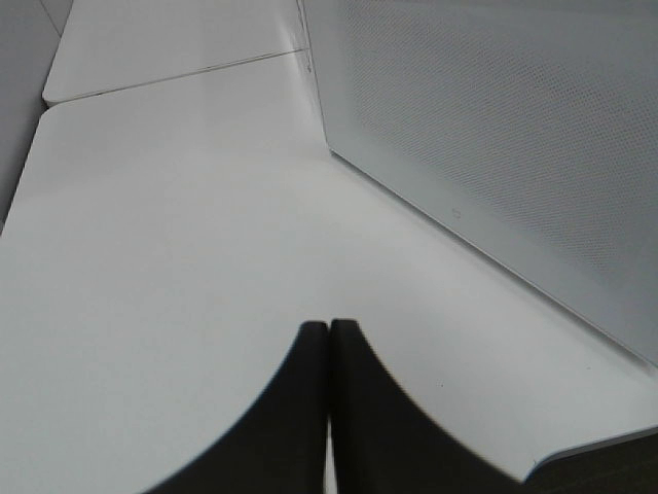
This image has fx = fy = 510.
Q: So how far is the spot at x=577, y=236 from the spot at x=152, y=202 in mm? Roughly is fine.
A: 396 millimetres
Q: How far is the spot at x=614, y=344 from me, looking through this camera in mm? Roughly is fine.
A: 360 millimetres
Q: Give an estimate of the distance between the spot at x=509, y=248 and the spot at x=614, y=344. Measure in mm. Roughly is fine.
A: 95 millimetres
Q: Does the spot at x=577, y=236 fall at a range of less than 200 millimetres from the camera?
A: no
Q: Is the spot at x=17, y=398 in excess of 200 millimetres from the lens?
A: yes
Q: Need to know the nearer one: the spot at x=509, y=248 or the spot at x=152, y=202.
A: the spot at x=509, y=248
Q: Work out how far the spot at x=162, y=390 is from the camera's viewpoint. Measure in mm. Roughly is fine.
A: 383 millimetres
Q: Give me the range from the camera to the spot at x=194, y=381. Measure in mm. Roughly is fine.
A: 384 millimetres
